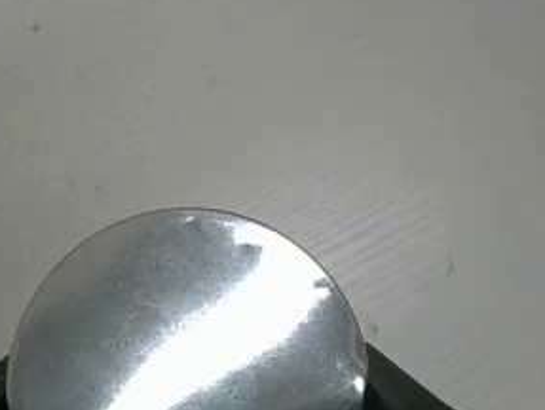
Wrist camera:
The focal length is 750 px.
<question>Which sits further from the lens, the silver-lidded jar near (179,395) or point (371,37)?</question>
<answer>point (371,37)</answer>
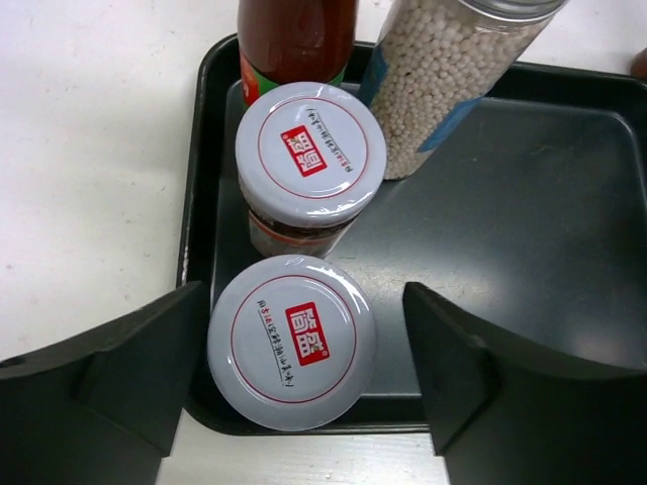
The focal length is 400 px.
<question>Which sits further from the lens, the tray near (526,212) or the grey-capped cylinder near (445,82)?</question>
<answer>the tray</answer>
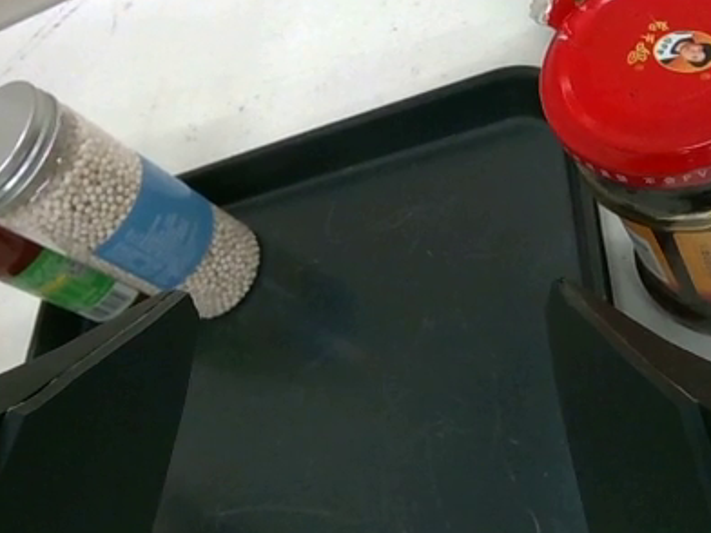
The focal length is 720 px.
<question>Which sits further from the lens, point (340,401) or point (673,33)?</question>
<answer>point (340,401)</answer>
